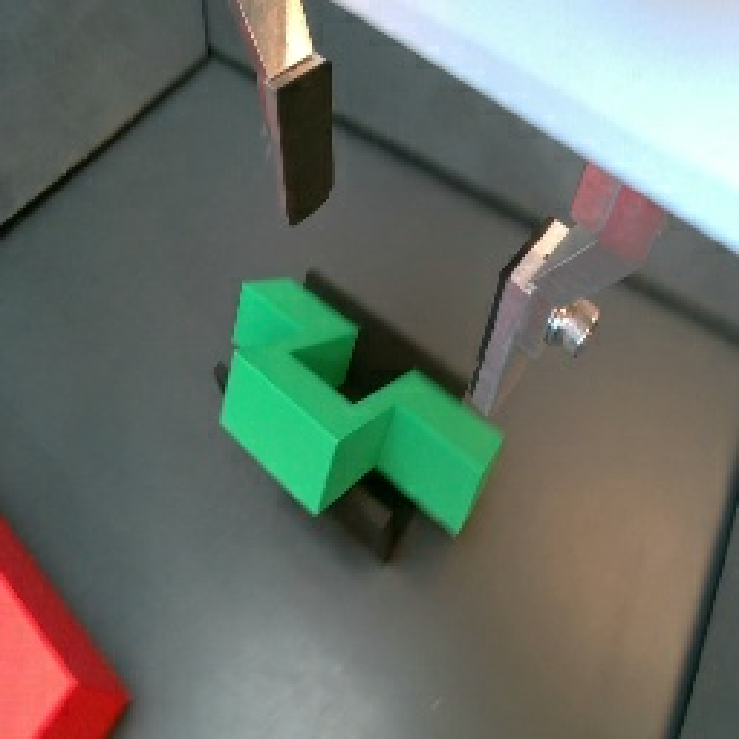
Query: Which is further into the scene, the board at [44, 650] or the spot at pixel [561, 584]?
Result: The spot at pixel [561, 584]
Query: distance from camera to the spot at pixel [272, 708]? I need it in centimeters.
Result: 22.8cm
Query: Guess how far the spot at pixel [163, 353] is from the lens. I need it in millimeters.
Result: 328mm
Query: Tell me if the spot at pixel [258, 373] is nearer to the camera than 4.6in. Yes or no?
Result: No
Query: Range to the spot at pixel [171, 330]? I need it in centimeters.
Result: 33.7cm
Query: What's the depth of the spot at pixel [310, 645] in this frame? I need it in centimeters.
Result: 24.0cm
